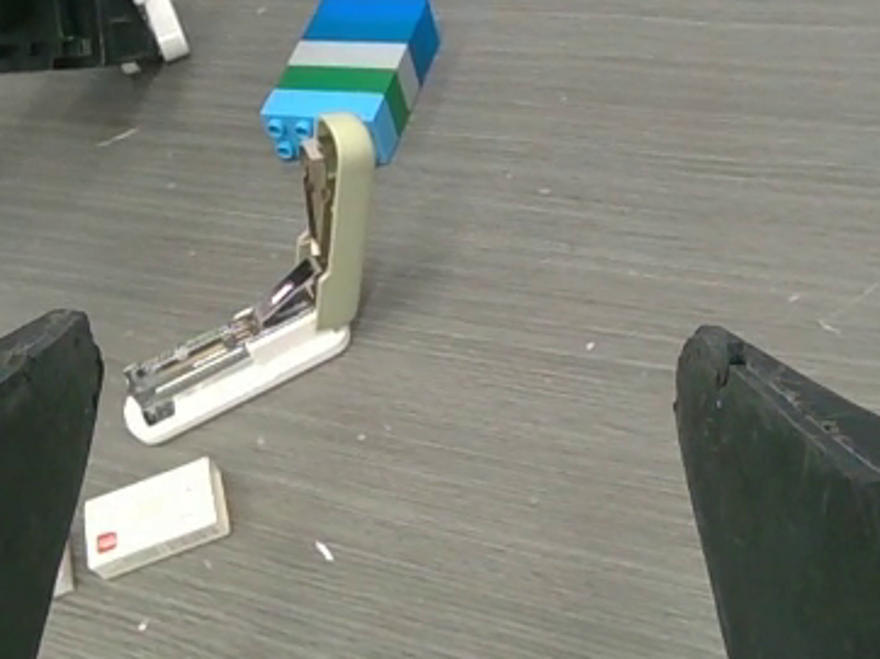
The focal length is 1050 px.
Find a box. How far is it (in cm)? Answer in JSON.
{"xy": [156, 516], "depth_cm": 42.0}
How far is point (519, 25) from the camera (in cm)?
58.7
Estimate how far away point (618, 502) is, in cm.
39.6
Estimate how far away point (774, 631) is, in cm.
10.7
